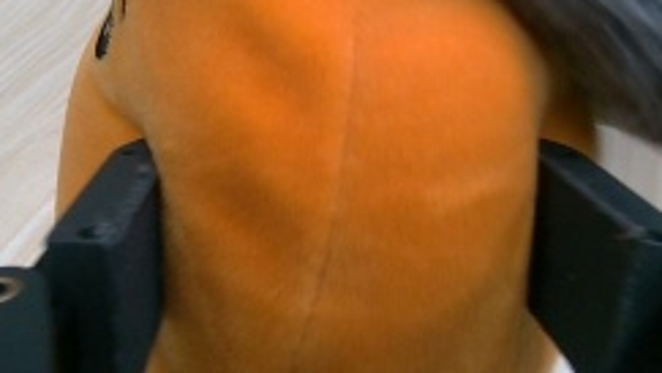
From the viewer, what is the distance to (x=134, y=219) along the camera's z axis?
71 mm

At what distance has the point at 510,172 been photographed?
0.265 feet

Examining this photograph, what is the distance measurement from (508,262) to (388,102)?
0.098 ft

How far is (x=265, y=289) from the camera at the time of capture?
0.08 m

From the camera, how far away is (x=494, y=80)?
0.08 meters

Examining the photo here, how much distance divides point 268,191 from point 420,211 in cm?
1.9

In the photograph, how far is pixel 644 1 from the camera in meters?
0.09

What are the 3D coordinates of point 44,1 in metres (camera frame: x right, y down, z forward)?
(-0.149, -0.096, 0.291)

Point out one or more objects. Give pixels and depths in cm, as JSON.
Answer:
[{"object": "orange plush", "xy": [311, 164], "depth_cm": 7.3}]

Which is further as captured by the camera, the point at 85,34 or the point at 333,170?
the point at 85,34

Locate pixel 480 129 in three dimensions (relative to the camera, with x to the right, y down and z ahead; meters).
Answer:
(0.019, -0.007, 0.076)

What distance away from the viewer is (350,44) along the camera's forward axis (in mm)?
72

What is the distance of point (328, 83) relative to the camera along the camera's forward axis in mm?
72

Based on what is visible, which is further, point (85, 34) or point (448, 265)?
point (85, 34)

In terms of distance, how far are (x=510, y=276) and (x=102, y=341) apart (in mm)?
55

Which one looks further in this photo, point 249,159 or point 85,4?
point 85,4

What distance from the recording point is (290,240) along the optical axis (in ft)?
0.24
